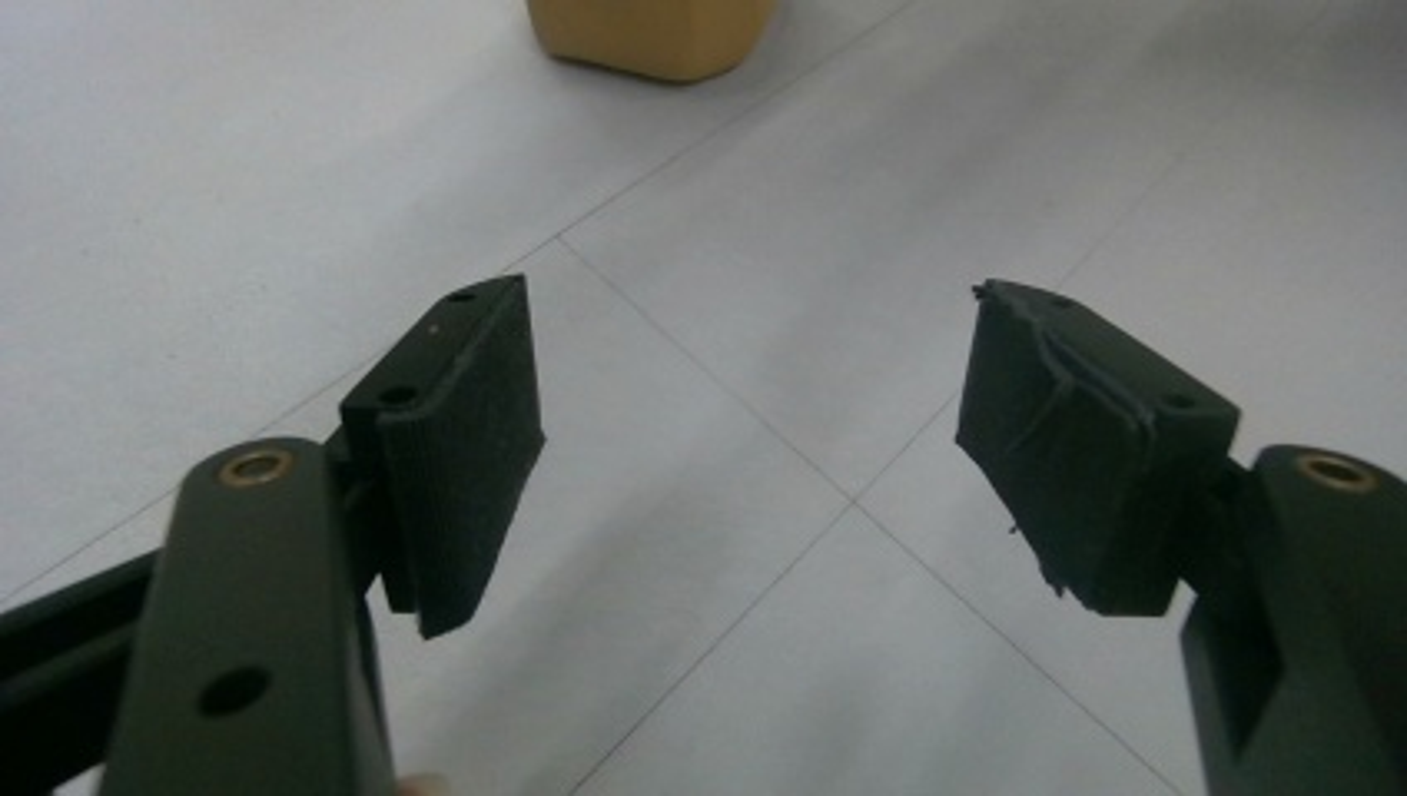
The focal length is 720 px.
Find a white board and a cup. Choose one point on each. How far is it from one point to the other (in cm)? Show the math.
White board: pixel (1000, 200), depth ≈ 18.5 cm
Cup: pixel (655, 38), depth ≈ 18.4 cm
Offset across the image ≈ 9.8 cm
Depth offset = 18.5 − 18.4 = 0.1 cm
Total distance = √(offset across the image² + depth offset²) = √(9.8² + 0.1²) = 9.8 cm
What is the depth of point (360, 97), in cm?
19.3
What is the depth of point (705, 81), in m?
0.202
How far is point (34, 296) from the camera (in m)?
0.157
